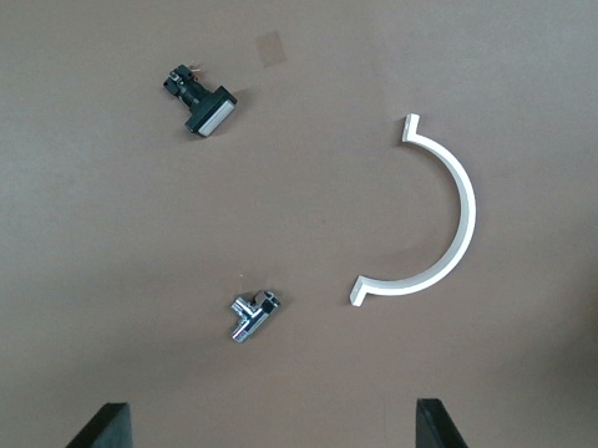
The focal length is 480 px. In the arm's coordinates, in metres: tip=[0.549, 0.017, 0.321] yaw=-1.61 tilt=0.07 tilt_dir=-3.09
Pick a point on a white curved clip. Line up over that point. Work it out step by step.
White curved clip: at (365, 286)
Going straight down, the gripper lands at: (294, 240)
Error right in the image ≈ 0.070 m
Error up in the image ≈ -0.045 m
Image right, in the arm's axes = (cos(yaw), sin(yaw)) = (cos(-1.61), sin(-1.61)) = (-0.039, -0.999)
Image up, in the arm's axes = (-sin(yaw), cos(yaw)) = (0.999, -0.039)
Move = error right * image right + error up * image up = 0.070 * (-0.039, -0.999) + (-0.045) * (0.999, -0.039) = (-0.048, -0.068) m
Target = tip + move = (0.549, 0.017) + (-0.048, -0.068) = (0.501, -0.051) m
Distance to move = sqrt((-0.048)^2 + (-0.068)^2) = 0.083 m
Already lined up (within 0.02 m)? 0.083 >= 0.02, so no
